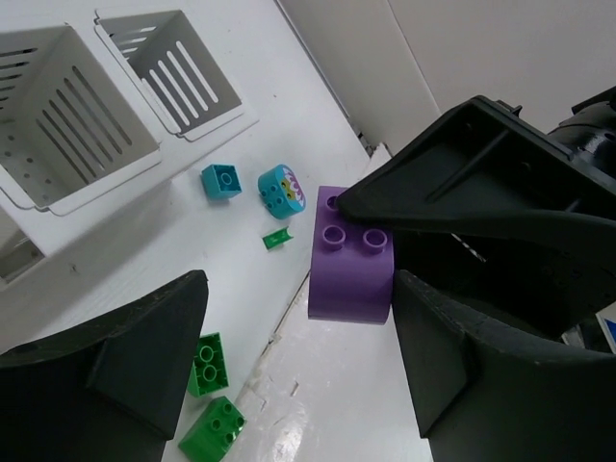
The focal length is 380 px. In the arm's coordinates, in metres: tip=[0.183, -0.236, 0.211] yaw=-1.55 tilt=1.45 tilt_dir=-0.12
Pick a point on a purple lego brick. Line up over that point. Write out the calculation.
Purple lego brick: at (351, 269)
Going straight down, the gripper lands at: (296, 277)
Offset right in the picture ≈ 0.007 m
Offset up in the picture ≈ -0.001 m
Picture right, in the arm's axes = (cos(yaw), sin(yaw)) = (cos(-1.55), sin(-1.55)) = (0.021, -1.000)
Picture up, in the arm's axes = (-sin(yaw), cos(yaw)) = (1.000, 0.021)
Move = offset right · picture right + offset up · picture up = 0.007 · (0.021, -1.000) + (-0.001) · (1.000, 0.021) = (-0.001, -0.007) m
Goal = tip + move = (0.183, -0.236) + (-0.001, -0.007) = (0.182, -0.243) m
Length of the move = √((-0.001)² + (-0.007)²) = 0.007 m
Lined up before moving (within 0.02 m)? 0.007 < 0.02, so yes
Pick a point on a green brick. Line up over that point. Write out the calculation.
Green brick: at (208, 372)
Going straight down, the gripper lands at: (296, 277)
Offset right in the picture ≈ 0.092 m (measured parallel to the ground, though from here the point appears left of the landing spot)
Offset up in the picture ≈ -0.006 m
Picture right, in the arm's axes = (cos(yaw), sin(yaw)) = (cos(-1.55), sin(-1.55)) = (0.021, -1.000)
Picture up, in the arm's axes = (-sin(yaw), cos(yaw)) = (1.000, 0.021)
Move = offset right · picture right + offset up · picture up = 0.092 · (0.021, -1.000) + (-0.006) · (1.000, 0.021) = (-0.004, -0.092) m
Goal = tip + move = (0.183, -0.236) + (-0.004, -0.092) = (0.179, -0.328) m
Length of the move = √((-0.004)² + (-0.092)²) = 0.092 m
Lined up before moving (within 0.02 m)? 0.092 ≥ 0.02, so no
